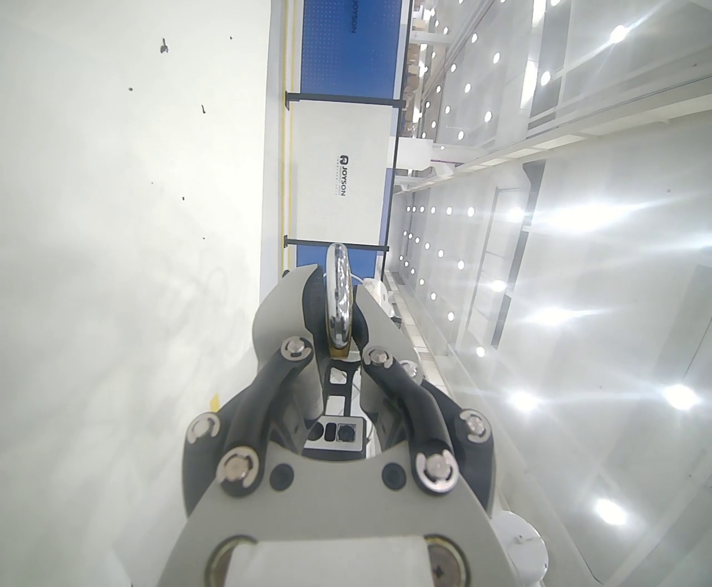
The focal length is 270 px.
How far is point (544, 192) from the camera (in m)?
3.96
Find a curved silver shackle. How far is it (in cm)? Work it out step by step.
Position in the image: (340, 288)
Endpoints: (338, 243), (340, 356)
Apparent size = √((340 - 338)² + (356 - 243)²) = 113 px
True size ≈ 4.9 cm
Distance = focal length · true size / apparent size = 270 · 4.9 / 113 = 11.7 cm
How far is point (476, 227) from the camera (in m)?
5.36
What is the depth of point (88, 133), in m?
0.15
